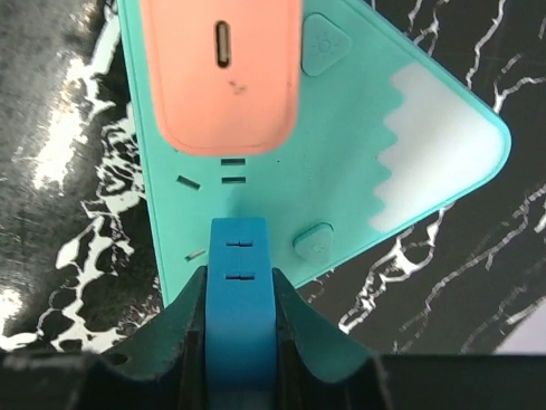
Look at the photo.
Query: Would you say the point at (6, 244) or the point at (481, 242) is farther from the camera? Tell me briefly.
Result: Probably the point at (481, 242).
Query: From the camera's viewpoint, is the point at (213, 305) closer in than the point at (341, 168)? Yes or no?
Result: Yes
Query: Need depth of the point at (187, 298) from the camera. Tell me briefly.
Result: It's 11.0 cm away.
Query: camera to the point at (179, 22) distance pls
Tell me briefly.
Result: The camera is 7.5 cm from the point at (179, 22).
